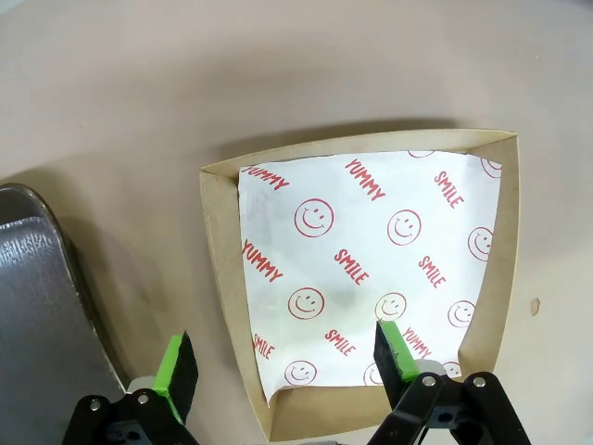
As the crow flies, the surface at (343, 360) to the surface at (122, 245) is 13.1cm.
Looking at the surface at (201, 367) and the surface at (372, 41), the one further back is the surface at (201, 367).
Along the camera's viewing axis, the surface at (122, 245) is 15.1cm out.
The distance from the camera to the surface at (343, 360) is 17.5cm.
